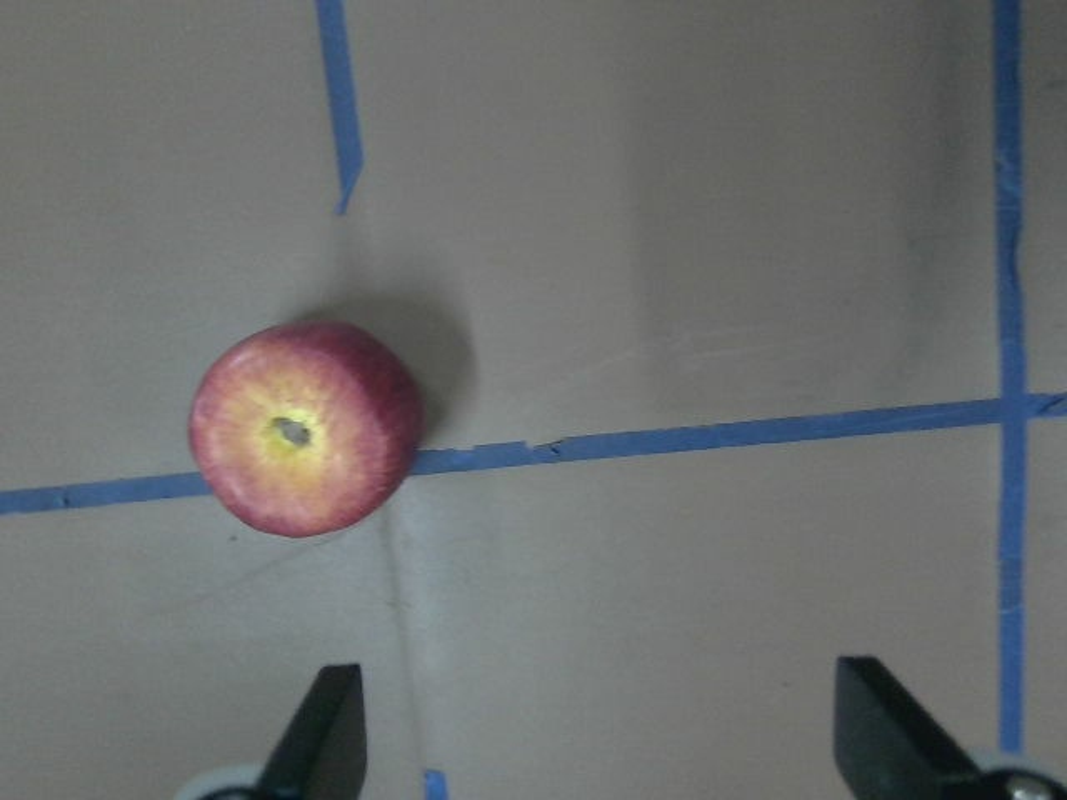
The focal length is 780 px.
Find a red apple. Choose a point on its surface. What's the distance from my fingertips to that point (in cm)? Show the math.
Where the fingertips would meet: pixel (593, 679), depth ≈ 16.0 cm
Red apple: pixel (305, 420), depth ≈ 24.9 cm
Ahead = object depth - fingertip depth = 24.9 - 16.0 = 8.9 cm
Right of the fingertips ≈ -8.6 cm
Down from the fingertips ≈ -5.1 cm
Total distance = √(ahead² + right² + down²) = √(8.9² + (-8.6)² + (-5.1)²) = 13.4 cm
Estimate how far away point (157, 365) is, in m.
0.307
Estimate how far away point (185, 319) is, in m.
0.303
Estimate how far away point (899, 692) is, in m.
0.128
